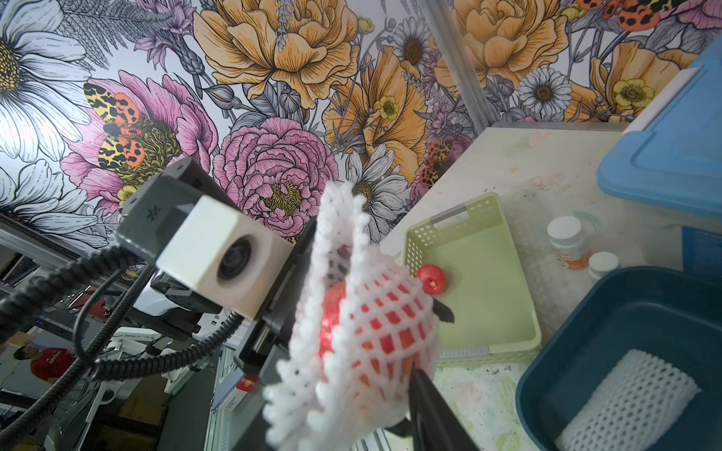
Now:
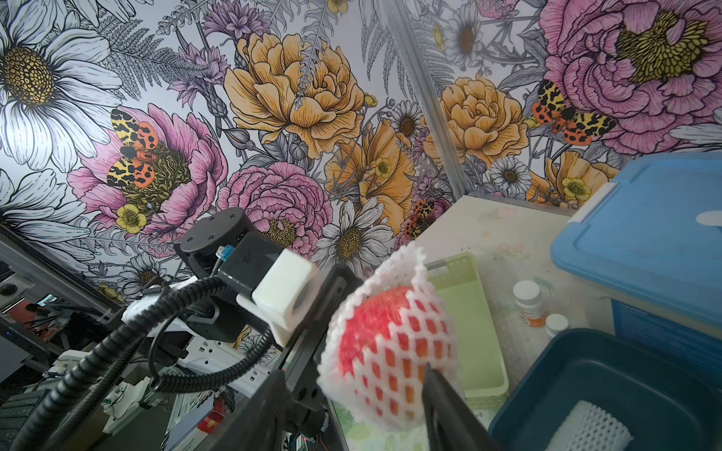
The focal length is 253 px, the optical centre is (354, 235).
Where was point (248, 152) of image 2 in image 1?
[236, 112]
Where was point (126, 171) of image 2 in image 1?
[116, 151]
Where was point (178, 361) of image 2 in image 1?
[193, 335]
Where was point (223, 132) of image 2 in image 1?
[205, 92]
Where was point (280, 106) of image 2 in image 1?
[261, 50]
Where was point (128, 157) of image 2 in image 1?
[114, 135]
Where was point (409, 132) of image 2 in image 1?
[417, 58]
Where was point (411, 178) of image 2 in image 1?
[423, 116]
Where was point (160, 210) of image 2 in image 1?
hidden
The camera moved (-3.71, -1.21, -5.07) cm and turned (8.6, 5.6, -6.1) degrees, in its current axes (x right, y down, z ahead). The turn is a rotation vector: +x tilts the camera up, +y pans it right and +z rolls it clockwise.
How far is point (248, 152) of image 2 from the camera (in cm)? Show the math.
Match in image 1: (236, 112)
Lens distortion: small, but non-square pixels can throw off triangulation
Depth ≈ 64.7 cm
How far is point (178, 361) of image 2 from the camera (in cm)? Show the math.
Match in image 1: (193, 335)
Lens distortion: small, but non-square pixels can throw off triangulation
Depth ≈ 43.3 cm
